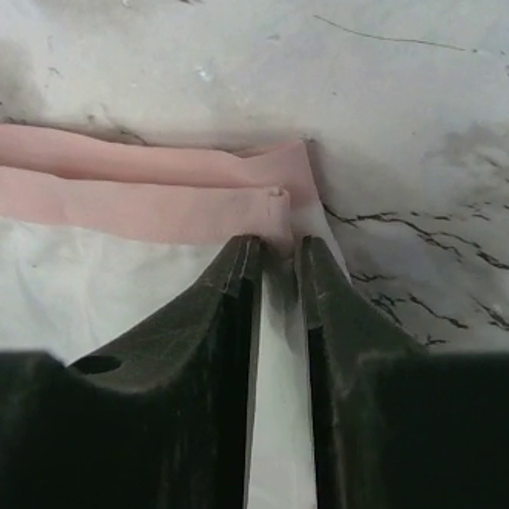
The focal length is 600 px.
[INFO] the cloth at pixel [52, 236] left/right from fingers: left 7.2 centimetres
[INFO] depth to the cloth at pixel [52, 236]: 18.6 centimetres
